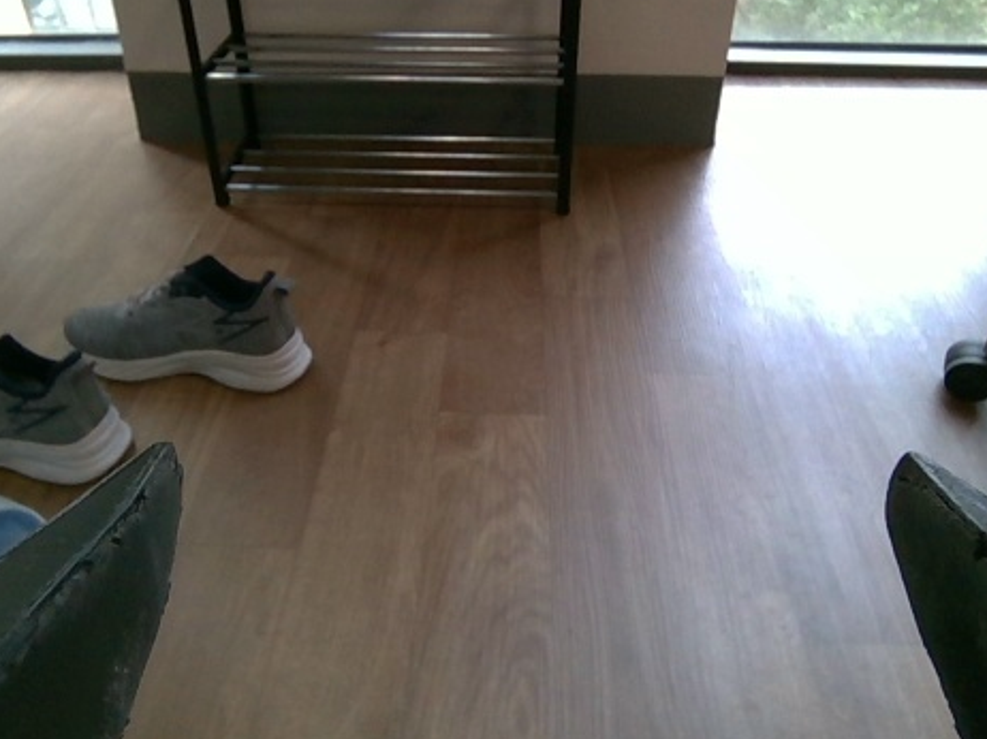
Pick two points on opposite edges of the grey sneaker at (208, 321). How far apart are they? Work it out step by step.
Actual size ≈ 24.2 cm
Edges: (79, 310), (298, 329)
Size in pixels = √((298 − 79)² + (329 − 310)²) = 220 px
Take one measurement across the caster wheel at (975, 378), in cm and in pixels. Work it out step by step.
Actual size ≈ 5.8 cm
Edges: (975, 342), (975, 400)
Size in pixels = 400 − 342 = 58 px
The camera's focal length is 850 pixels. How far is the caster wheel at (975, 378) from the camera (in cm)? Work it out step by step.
Distance from the camera = focal length × actual size / size in pixels = 850 × 5.8 / 58 = 85.0 cm
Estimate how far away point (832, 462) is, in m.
0.785
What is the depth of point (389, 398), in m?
0.861
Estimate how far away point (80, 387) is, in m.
0.744
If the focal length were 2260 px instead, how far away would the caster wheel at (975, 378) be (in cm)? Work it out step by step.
Distance from the camera = focal length × actual size / size in pixels = 2260 × 5.8 / 58 = 226.0 cm
